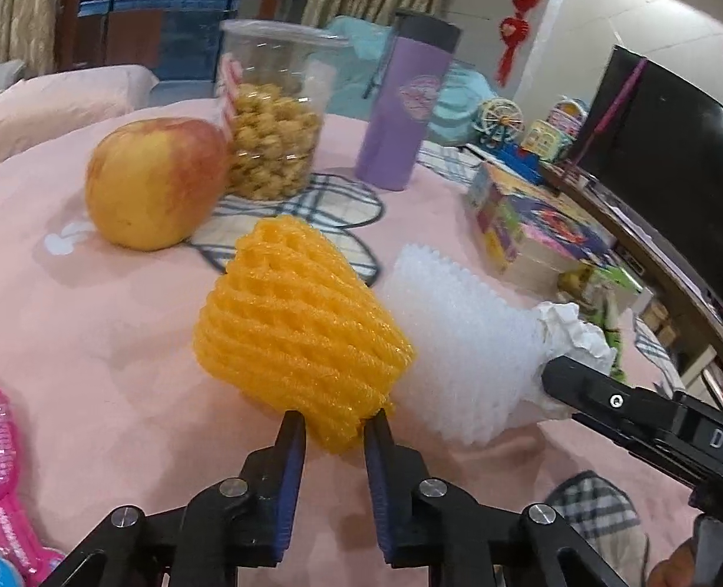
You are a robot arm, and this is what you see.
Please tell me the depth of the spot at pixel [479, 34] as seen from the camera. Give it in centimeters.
About 184.3 centimeters.
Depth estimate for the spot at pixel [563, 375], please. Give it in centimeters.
About 12.6 centimeters.
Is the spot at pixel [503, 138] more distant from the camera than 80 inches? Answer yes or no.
No.
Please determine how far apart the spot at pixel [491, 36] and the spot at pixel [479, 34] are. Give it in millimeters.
About 128 millimeters.
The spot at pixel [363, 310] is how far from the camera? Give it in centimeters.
About 11.6 centimeters.
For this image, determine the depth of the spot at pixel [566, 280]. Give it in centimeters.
About 27.0 centimeters.
